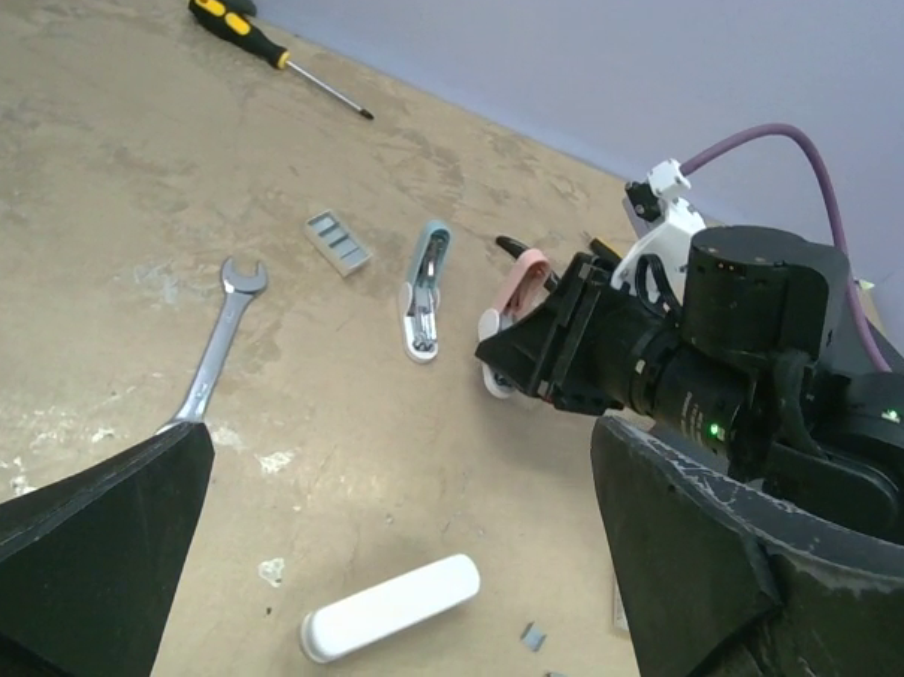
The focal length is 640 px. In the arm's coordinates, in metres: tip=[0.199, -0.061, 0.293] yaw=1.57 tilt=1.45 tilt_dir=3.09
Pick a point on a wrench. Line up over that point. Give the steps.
Wrench: at (242, 287)
Spot straight below the gripper: (210, 632)
Offset right in the image ≈ -0.024 m (as if seen from straight overhead; perspective puts the point's pixel right of the landing spot)
Offset up in the image ≈ 0.231 m
Image right, in the arm's axes = (cos(yaw), sin(yaw)) = (cos(1.57), sin(1.57)) = (0.001, 1.000)
Image up, in the arm's axes = (-sin(yaw), cos(yaw)) = (-1.000, 0.001)
Move = offset right × image right + offset up × image up = -0.024 × (0.001, 1.000) + 0.231 × (-1.000, 0.001) = (-0.231, -0.024) m
Target = tip + move = (0.199, -0.061) + (-0.231, -0.024) = (-0.032, -0.085) m
Distance to move = √((-0.231)² + (-0.024)²) = 0.232 m
Lined up already (within 0.02 m)? 0.232 ≥ 0.02, so no
